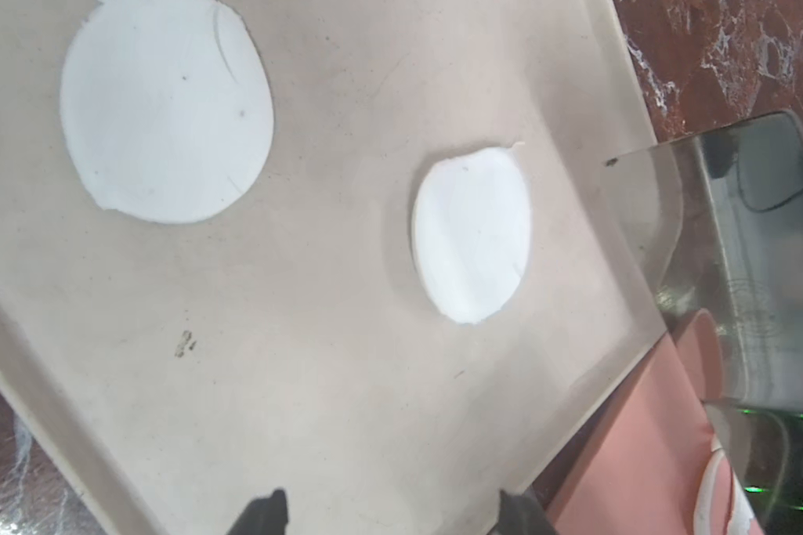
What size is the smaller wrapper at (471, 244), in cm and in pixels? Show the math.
True size ≈ 6.7 cm
Edges: (471, 153), (471, 323)
Apparent size = 323 - 153 = 170 px
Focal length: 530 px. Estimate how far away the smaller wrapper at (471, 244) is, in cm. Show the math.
Depth = focal length · true size / apparent size = 530 · 6.7 / 170 = 20.9 cm
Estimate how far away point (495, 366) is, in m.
0.227
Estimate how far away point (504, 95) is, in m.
0.227
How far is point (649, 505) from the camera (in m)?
0.280
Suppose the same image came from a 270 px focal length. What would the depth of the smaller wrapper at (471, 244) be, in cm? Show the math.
Depth = focal length · true size / apparent size = 270 · 6.7 / 170 = 10.6 cm
